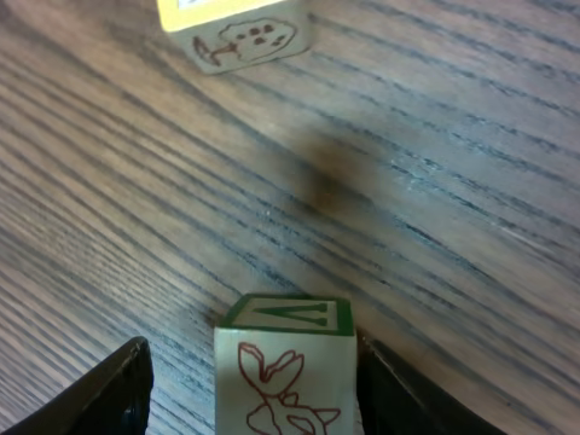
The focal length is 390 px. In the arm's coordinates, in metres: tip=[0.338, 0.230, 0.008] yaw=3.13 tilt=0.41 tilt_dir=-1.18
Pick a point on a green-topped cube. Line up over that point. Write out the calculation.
Green-topped cube: pixel (285, 361)
Spot straight below the gripper: (251, 359)
Offset right in the picture ~ 0.010 m
Offset up in the picture ~ 0.006 m
Picture right, in the arm's axes = (cos(yaw), sin(yaw)) = (cos(3.13), sin(3.13)) = (-1.000, 0.012)
Picture up, in the arm's axes = (-sin(yaw), cos(yaw)) = (-0.012, -1.000)
Move = offset right * picture right + offset up * picture up = 0.010 * (-1.000, 0.012) + 0.006 * (-0.012, -1.000) = (-0.010, -0.006) m
Target = tip + move = (0.338, 0.230) + (-0.010, -0.006) = (0.328, 0.224) m
Length of the move = sqrt((-0.010)**2 + (-0.006)**2) = 0.012 m
Already lined up (within 0.02 m)? 0.012 < 0.02, so yes
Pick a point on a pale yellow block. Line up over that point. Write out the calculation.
Pale yellow block: pixel (231, 28)
Spot straight below the gripper: (251, 359)
Offset right in the picture ~ -0.004 m
Offset up in the picture ~ 0.077 m
Picture right, in the arm's axes = (cos(yaw), sin(yaw)) = (cos(3.13), sin(3.13)) = (-1.000, 0.012)
Picture up, in the arm's axes = (-sin(yaw), cos(yaw)) = (-0.012, -1.000)
Move = offset right * picture right + offset up * picture up = -0.004 * (-1.000, 0.012) + 0.077 * (-0.012, -1.000) = (0.003, -0.077) m
Target = tip + move = (0.338, 0.230) + (0.003, -0.077) = (0.341, 0.153) m
Length of the move = sqrt(0.003**2 + (-0.077)**2) = 0.077 m
Already lined up (within 0.02 m)? 0.077 >= 0.02, so no
